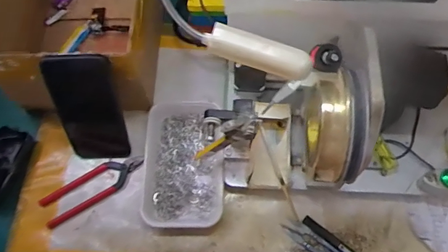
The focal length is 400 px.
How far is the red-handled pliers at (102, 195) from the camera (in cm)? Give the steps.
Edges: (47, 227), (143, 157)
Physical span parallel to the image plane ≈ 16.2 cm
Apparent span = √((143 - 47)² + (227 - 157)²) = 119 px
Distance = focal length × physical span / apparent span = 400 × 16.2 / 119 = 54.5 cm
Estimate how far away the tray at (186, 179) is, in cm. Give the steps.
Edges: (182, 101), (182, 228)
Physical span parallel to the image plane ≈ 17.3 cm
Apparent span = 228 - 101 = 127 px
Distance = focal length × physical span / apparent span = 400 × 17.3 / 127 = 54.5 cm
